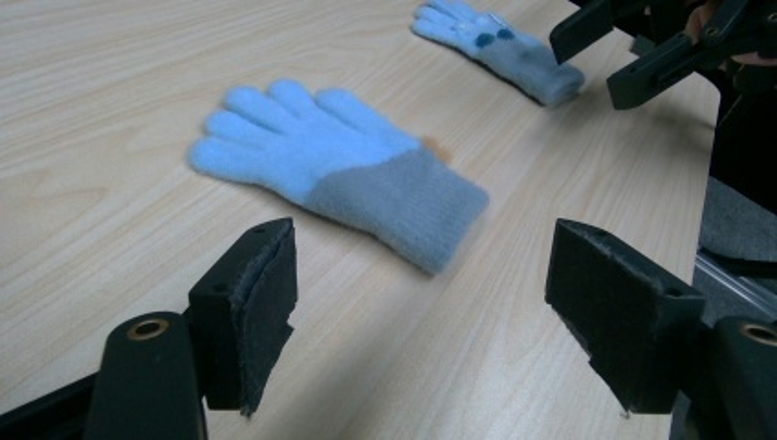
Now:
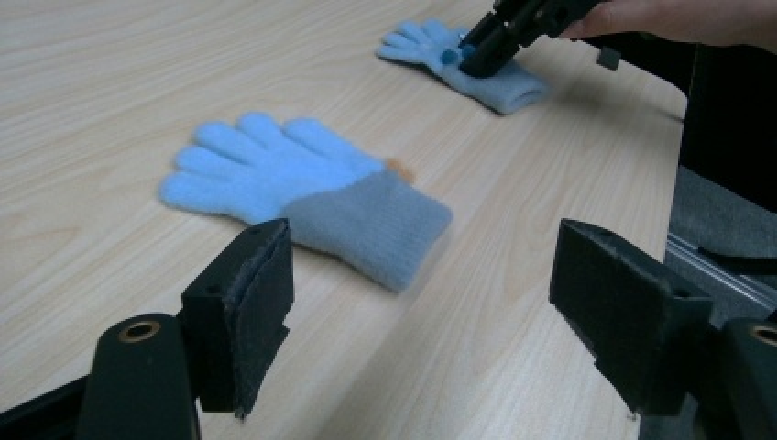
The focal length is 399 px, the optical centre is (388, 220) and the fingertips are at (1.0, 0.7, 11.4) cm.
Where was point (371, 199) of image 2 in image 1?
[408, 177]
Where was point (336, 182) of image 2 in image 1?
[371, 157]
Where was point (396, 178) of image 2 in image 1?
[433, 158]
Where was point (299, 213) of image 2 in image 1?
[335, 187]
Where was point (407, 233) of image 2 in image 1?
[445, 215]
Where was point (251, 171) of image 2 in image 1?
[284, 140]
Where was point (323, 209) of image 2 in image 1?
[359, 185]
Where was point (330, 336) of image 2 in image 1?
[364, 316]
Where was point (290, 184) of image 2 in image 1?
[324, 156]
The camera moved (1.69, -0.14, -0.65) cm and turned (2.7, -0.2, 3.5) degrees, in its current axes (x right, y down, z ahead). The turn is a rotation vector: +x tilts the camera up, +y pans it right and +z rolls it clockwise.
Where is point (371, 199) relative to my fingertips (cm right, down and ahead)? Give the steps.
Same point in image 1: (408, 177)
Lens distortion: small
With the camera's turn undone = (408, 177) rotated by (-2.7, 0.2, -3.5) degrees = (407, 195)
Disparity in x = 407 - 371 = 36 px
Pixels from centre = 407 - 388 = 19 px
Depth = (focal length * move right - pixels from centre * move ahead) / disparity = (399 * 1.69 - 19 * (-0.65)) / 36 = (674.31 - (-12.35)) / 36 = 686.66 / 36 = 19.1 cm
Right of the camera = (x - centre x) * depth / focal length = (371 - 388) * 19.1 / 399 = -0.8 cm
Down from the camera = (y - centre y) * depth / focal length = (199 - 220) * 19.1 / 399 = -1.0 cm
From the fingertips = (right, down, depth) - fingertips = (-0.8, -1.0, 19.1) - (1.0, 0.7, 11.4) = (-1.8, -1.7, 7.7) cm
Would the fingertips close on that exact spot? no
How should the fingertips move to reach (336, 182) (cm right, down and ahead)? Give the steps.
Same point in image 1: (371, 157)
Lens distortion: small
With the camera's turn undone = (371, 157) rotated by (-2.7, 0.2, -3.5) degrees = (369, 177)
Disparity in x = 369 - 336 = 33 px
Pixels from centre = 369 - 388 = -19 px
Depth = (focal length * move right - pixels from centre * move ahead) / disparity = (399 * 1.69 - (-19) * (-0.65)) / 33 = (674.31 - 12.35) / 33 = 661.96 / 33 = 20.1 cm
Right of the camera = (x - centre x) * depth / focal length = (336 - 388) * 20.1 / 399 = -2.6 cm
Down from the camera = (y - centre y) * depth / focal length = (182 - 220) * 20.1 / 399 = -1.9 cm
From the fingertips = (right, down, depth) - fingertips = (-2.6, -1.9, 20.1) - (1.0, 0.7, 11.4) = (-3.6, -2.6, 8.7) cm
Would the fingertips close on that exact spot? no
